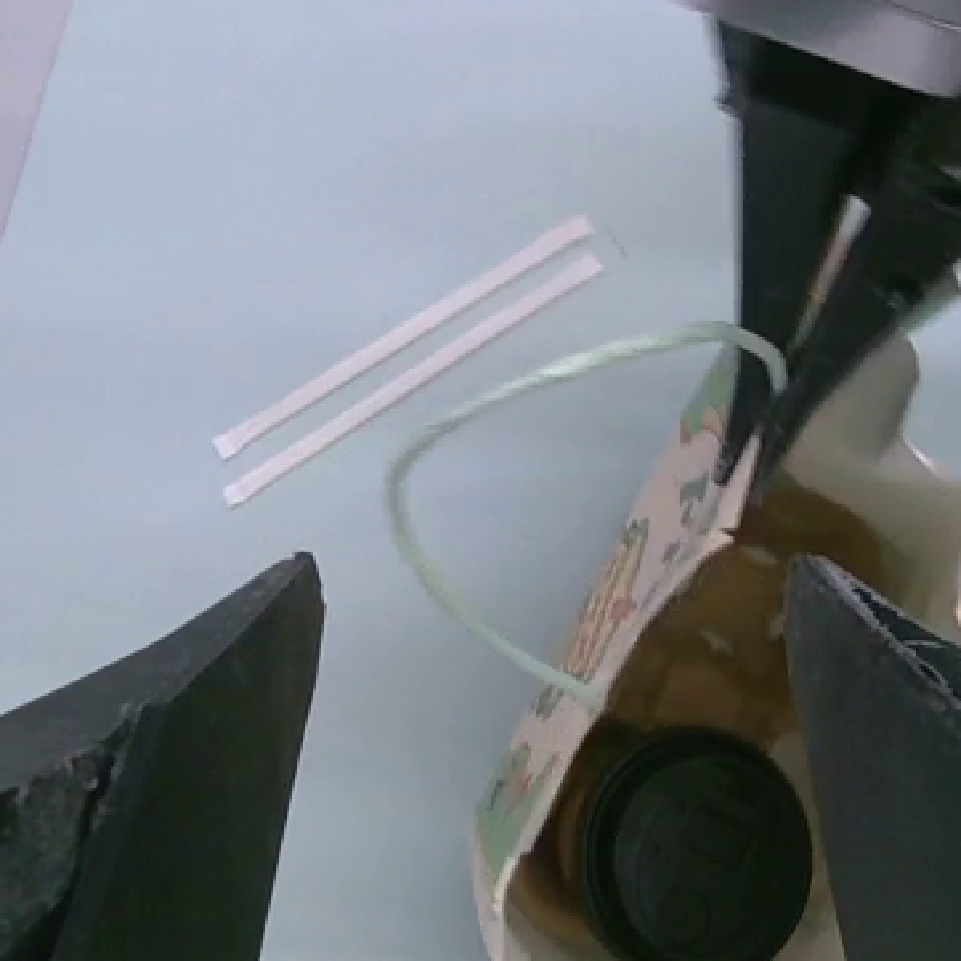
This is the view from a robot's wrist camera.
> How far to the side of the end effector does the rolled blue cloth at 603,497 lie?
The camera can't see the rolled blue cloth from here.
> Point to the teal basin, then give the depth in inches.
This photo doesn't show any teal basin.
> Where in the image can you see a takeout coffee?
691,853
